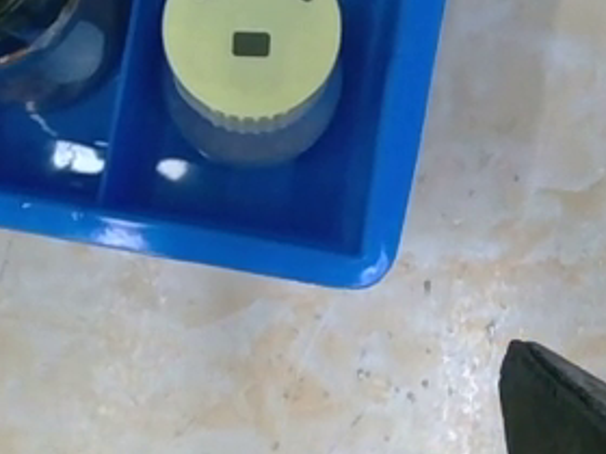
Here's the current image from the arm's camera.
- sensor-to-cream-capped bottle at (252, 35) distance: 24.3cm.
- which farther the spot at pixel (366, 148) or the spot at pixel (239, 329): The spot at pixel (239, 329).
- the spot at pixel (280, 158) depth from viewpoint: 32.6cm.
